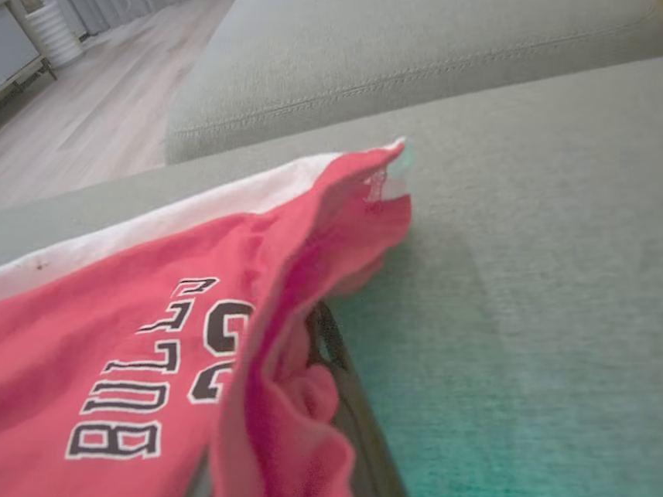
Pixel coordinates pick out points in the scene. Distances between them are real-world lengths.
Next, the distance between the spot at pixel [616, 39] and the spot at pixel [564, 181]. 29.7 centimeters
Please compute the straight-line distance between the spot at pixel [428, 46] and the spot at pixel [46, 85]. 297.1 centimeters
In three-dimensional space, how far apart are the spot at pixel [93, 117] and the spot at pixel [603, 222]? 199.8 centimeters
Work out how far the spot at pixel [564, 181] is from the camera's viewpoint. 16.5 centimeters
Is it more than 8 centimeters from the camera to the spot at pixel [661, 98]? yes
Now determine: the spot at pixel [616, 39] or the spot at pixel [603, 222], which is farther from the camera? the spot at pixel [616, 39]
